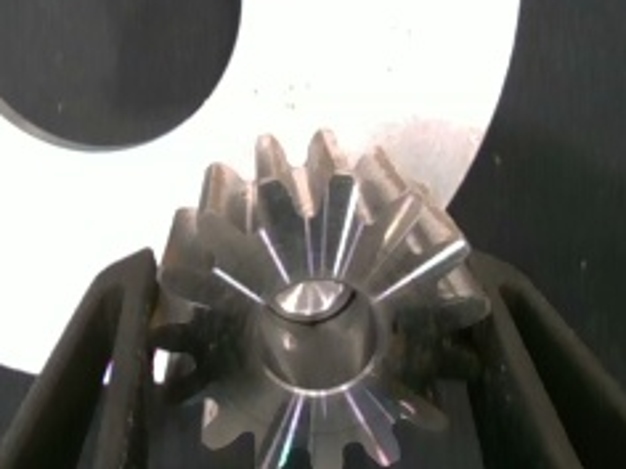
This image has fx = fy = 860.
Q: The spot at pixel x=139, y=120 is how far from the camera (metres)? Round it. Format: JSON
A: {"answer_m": 0.15}
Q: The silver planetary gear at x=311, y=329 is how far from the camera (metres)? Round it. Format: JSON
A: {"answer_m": 0.11}
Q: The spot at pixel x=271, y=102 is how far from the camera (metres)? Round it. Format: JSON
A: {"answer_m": 0.15}
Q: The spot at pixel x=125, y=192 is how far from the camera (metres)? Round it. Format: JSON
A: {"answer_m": 0.15}
